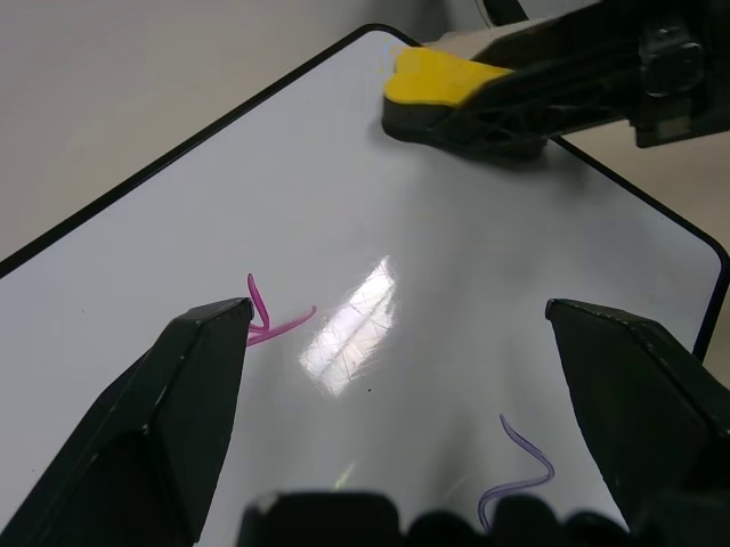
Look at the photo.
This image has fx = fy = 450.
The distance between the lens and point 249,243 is 15 cm.
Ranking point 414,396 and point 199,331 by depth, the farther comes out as point 414,396.
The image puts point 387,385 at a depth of 14 cm.
